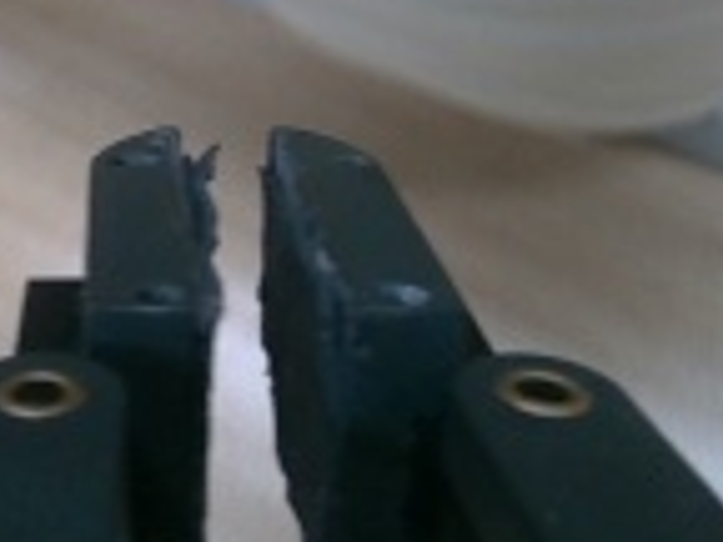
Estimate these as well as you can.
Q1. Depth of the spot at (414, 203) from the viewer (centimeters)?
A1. Roughly 17.0 cm from the viewpoint.

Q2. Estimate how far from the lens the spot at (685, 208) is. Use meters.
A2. Around 0.167 m.

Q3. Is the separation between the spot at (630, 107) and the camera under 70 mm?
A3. no

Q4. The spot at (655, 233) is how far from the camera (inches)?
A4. It's about 6.5 in away.

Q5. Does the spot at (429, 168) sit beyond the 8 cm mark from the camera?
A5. yes

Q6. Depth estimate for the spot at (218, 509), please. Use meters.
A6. The spot at (218, 509) sits about 0.155 m away.

